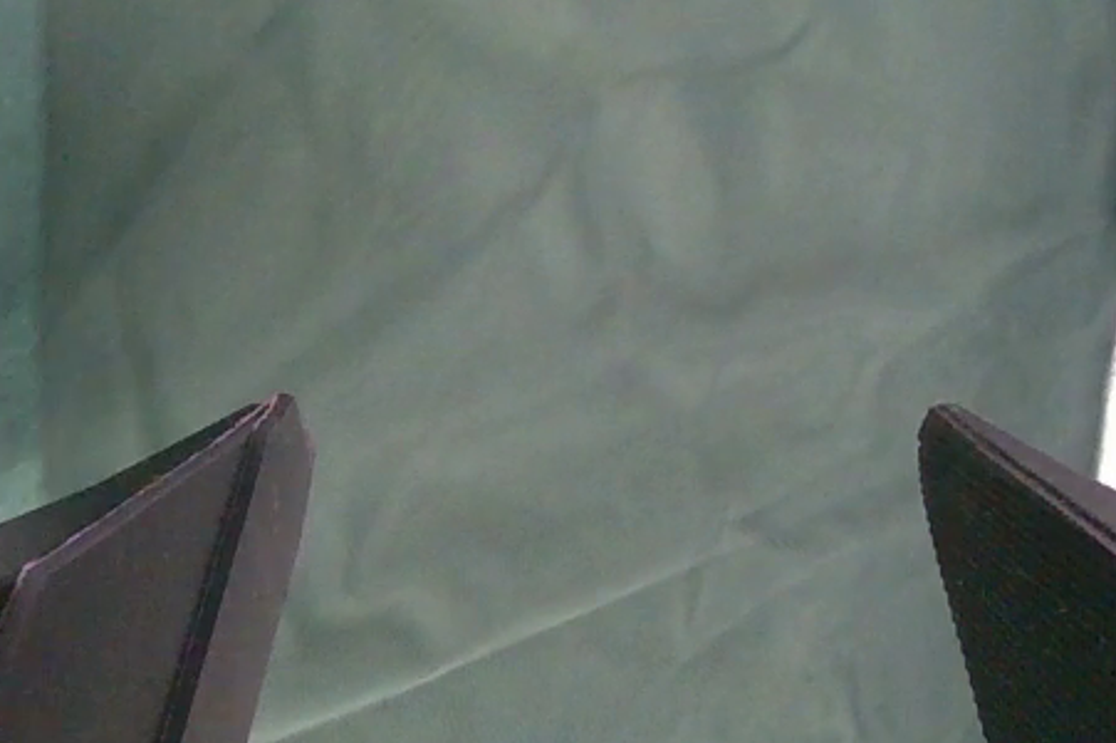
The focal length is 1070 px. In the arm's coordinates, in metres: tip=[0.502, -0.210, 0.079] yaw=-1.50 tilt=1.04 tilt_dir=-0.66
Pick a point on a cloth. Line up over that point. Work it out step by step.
Cloth: at (607, 172)
Where the gripper would land: (356, 346)
Error right in the picture ≈ 0.063 m
Error up in the picture ≈ 0.027 m
Picture right, in the arm's axes = (cos(yaw), sin(yaw)) = (cos(-1.50), sin(-1.50)) = (0.071, -0.997)
Picture up, in the arm's axes = (-sin(yaw), cos(yaw)) = (0.997, 0.071)
Move = error right * picture right + error up * picture up = 0.063 * (0.071, -0.997) + 0.027 * (0.997, 0.071) = (0.031, -0.061) m
New position = tip + move = (0.502, -0.210) + (0.031, -0.061) = (0.533, -0.271) m
Distance to move = sqrt(0.031^2 + (-0.061)^2) = 0.068 m
Already lined up (within 0.02 m)? 0.068 >= 0.02, so no
